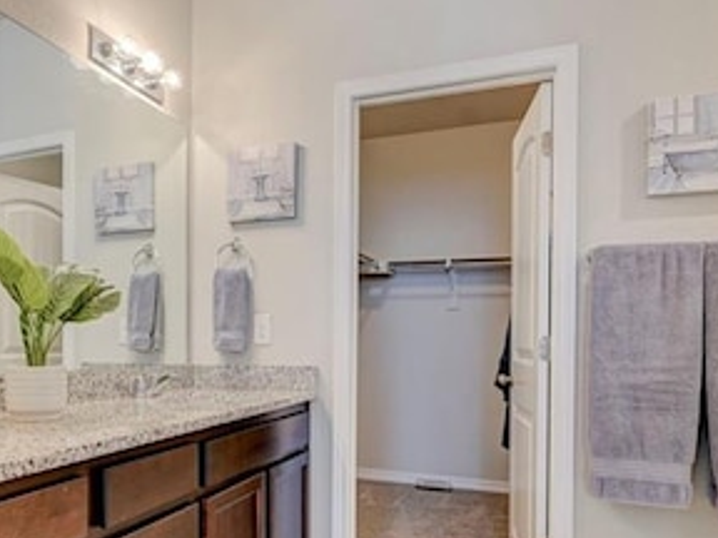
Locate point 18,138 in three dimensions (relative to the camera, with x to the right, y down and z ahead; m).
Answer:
(-1.06, -0.40, 1.88)

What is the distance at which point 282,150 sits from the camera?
2554mm

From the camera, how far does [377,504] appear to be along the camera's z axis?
4.01m

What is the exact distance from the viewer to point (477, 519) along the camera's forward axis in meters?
3.77

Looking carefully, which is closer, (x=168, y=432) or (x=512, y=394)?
(x=168, y=432)

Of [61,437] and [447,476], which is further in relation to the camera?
[447,476]

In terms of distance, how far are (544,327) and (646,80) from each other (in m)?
0.84

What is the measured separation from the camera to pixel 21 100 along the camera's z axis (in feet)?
6.15

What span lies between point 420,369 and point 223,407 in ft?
9.59

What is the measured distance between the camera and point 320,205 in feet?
8.36

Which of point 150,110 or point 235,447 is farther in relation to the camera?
point 150,110

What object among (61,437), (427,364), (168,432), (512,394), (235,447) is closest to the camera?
(61,437)

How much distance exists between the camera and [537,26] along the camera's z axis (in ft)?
8.04

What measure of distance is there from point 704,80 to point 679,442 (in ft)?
3.64

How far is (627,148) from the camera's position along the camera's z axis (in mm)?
2336

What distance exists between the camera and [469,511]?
392cm

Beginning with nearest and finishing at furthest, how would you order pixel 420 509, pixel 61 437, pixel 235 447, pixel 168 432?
1. pixel 61 437
2. pixel 168 432
3. pixel 235 447
4. pixel 420 509

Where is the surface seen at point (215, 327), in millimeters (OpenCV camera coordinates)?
(-589, 240, 2534)

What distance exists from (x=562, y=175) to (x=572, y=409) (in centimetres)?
78

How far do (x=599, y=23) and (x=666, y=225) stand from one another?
700 mm

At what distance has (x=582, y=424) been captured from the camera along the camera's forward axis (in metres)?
2.30

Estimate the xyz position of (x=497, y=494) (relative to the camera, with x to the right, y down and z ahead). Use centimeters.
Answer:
(85, 148, 436)

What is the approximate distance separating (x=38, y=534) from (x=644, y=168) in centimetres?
206
